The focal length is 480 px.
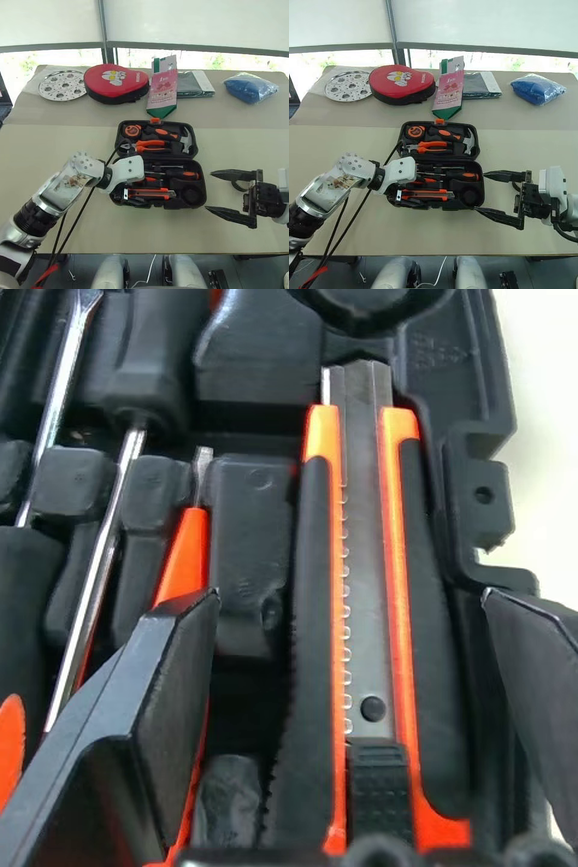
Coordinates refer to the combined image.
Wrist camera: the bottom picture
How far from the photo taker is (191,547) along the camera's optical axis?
0.374 feet

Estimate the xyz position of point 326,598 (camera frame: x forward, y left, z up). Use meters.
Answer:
(0.103, -0.008, -0.005)

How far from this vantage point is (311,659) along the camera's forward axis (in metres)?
0.10

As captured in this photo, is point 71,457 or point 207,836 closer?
point 207,836

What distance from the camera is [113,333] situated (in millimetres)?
146

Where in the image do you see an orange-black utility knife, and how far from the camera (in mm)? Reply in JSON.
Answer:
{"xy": [358, 591], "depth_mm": 106}

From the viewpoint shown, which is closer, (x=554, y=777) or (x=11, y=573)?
(x=554, y=777)

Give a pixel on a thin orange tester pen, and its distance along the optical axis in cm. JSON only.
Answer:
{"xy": [184, 560], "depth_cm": 11.2}

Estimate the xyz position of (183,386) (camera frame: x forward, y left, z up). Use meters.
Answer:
(0.133, 0.029, 0.054)

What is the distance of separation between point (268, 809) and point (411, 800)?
0.03 metres

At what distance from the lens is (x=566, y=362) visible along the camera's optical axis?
163 millimetres

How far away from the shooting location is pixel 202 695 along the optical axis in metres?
0.10

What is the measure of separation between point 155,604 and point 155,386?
61mm

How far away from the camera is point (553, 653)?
2.88 inches

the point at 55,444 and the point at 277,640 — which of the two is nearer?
the point at 277,640

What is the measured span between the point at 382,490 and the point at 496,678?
0.05 meters

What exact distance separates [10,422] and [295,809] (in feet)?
0.41

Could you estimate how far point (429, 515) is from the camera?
0.11 meters

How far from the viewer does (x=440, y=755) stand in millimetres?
92
